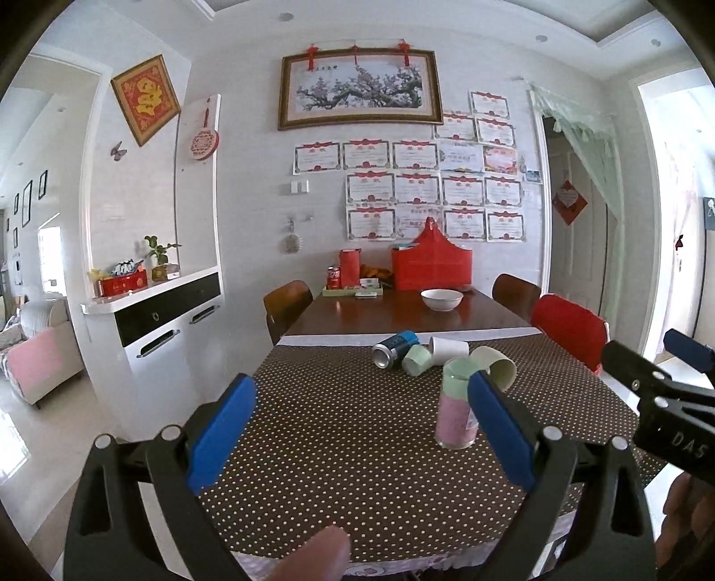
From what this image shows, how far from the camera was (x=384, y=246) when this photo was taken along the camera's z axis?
1.583 metres

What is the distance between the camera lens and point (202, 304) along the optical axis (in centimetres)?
142.9

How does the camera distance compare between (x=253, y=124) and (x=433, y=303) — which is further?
(x=253, y=124)

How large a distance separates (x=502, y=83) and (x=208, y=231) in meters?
2.229

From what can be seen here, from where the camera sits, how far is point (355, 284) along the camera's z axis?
1477 millimetres

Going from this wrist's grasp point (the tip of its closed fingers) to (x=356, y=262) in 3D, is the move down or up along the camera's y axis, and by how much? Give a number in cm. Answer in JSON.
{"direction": "up", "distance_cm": 23.1}

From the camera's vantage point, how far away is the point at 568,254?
2063 mm

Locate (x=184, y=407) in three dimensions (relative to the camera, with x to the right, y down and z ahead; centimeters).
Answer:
(-92.6, 57.7, 116.3)

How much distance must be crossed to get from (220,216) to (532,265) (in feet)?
6.826

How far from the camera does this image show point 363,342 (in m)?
0.800

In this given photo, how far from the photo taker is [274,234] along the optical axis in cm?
159.0

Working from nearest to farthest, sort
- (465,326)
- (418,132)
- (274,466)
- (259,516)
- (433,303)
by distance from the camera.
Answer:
(259,516), (274,466), (465,326), (433,303), (418,132)

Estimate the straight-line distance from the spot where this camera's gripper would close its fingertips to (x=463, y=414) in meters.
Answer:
0.292

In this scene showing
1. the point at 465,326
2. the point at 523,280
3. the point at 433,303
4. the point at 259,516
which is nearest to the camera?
the point at 259,516

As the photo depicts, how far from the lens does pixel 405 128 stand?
1.395 metres

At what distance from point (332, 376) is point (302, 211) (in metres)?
1.197

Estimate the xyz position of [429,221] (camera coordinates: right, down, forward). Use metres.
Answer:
(0.388, -0.433, 1.451)

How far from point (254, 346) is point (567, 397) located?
1.777 metres

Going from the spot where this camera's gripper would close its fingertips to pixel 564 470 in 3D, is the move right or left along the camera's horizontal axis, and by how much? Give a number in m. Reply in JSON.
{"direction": "right", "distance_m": 0.056}

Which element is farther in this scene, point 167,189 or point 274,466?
point 167,189

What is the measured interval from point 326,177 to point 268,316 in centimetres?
91.2

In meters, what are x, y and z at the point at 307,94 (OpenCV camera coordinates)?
(-0.320, -1.267, 1.342)

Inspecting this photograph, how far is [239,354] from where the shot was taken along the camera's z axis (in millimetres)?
1795

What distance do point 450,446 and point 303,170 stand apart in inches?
61.83

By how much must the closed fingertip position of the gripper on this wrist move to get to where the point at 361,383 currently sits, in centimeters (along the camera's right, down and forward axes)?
(0.6, 14.8, 44.9)

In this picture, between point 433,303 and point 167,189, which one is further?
point 167,189

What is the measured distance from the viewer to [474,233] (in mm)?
1537
